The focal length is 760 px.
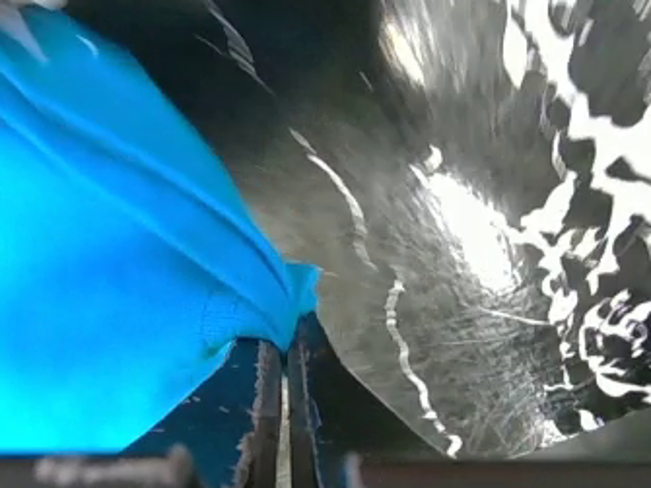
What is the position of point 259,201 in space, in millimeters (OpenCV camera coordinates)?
(-22, -14, 253)

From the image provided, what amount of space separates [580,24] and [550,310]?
97 millimetres

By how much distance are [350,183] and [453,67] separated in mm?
49

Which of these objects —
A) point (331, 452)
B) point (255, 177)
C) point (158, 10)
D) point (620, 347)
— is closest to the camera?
point (331, 452)

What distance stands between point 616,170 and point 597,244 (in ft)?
0.085

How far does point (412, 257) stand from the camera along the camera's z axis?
26.1 cm

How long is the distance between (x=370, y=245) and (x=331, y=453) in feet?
0.596

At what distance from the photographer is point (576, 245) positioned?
0.848ft

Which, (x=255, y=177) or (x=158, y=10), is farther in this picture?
(x=255, y=177)

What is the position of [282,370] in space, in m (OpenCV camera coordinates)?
(-0.006, 0.019, 0.114)

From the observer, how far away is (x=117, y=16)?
230mm

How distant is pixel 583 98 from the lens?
0.239 m

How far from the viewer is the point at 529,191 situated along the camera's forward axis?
251 mm

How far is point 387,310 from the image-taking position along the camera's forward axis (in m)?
0.269

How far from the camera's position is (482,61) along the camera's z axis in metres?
0.235

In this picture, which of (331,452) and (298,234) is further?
(298,234)

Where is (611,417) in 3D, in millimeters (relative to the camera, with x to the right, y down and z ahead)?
(105, 64, 286)

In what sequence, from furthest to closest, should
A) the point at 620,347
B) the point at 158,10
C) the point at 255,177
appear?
1. the point at 620,347
2. the point at 255,177
3. the point at 158,10

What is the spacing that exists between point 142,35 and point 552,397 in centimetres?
19.1

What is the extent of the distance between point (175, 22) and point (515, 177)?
0.119 metres

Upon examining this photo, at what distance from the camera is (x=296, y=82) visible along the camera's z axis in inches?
9.35

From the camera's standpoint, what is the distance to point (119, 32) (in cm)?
23.2

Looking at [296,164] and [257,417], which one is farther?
[296,164]
